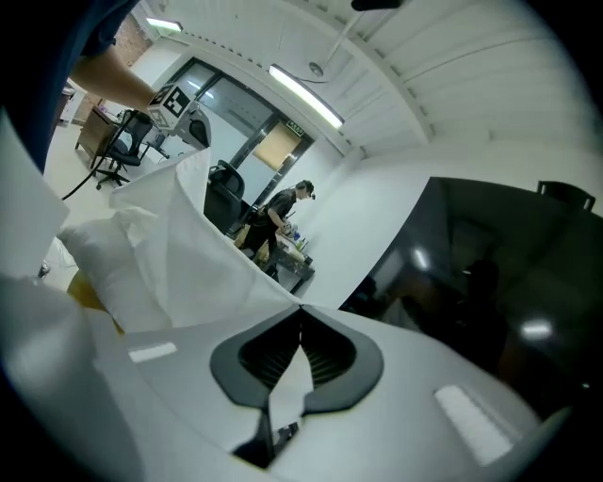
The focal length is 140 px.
Can you tell if point (287,176) is more than 16 ft away from the camera? True or false?
Answer: false
What is the distance between the camera and point (330,200)?
Answer: It's roughly 7.6 ft from the lens.
As seen in the photo, which lies farther from the camera: point (274,217) or point (370,264)?
Answer: I'd go with point (274,217).
Which is closer: point (373,168), point (270,165)?
Answer: That would be point (373,168).
I want to know how far point (221,122) is from the camera.
Answer: I'd estimate 6.9 ft.
